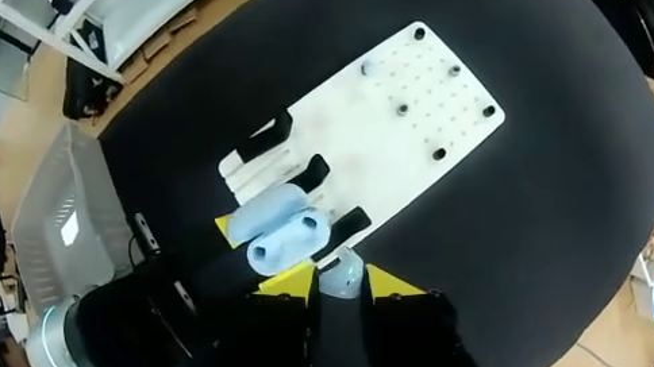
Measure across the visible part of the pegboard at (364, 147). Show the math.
True size ≈ 15.8 cm
Edges: (318, 87), (408, 204)
Apparent size = sqrt((408 - 318)^2 + (204 - 87)^2) = 148 px
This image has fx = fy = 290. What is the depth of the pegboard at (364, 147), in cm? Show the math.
Depth = focal length * true size / apparent size = 290 * 15.8 / 148 = 31.0 cm
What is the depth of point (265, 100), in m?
0.311
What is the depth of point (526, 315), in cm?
26.3
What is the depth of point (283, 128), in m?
0.275
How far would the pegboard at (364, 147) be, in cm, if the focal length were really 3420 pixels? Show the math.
Depth = focal length * true size / apparent size = 3420 * 15.8 / 148 = 365.1 cm
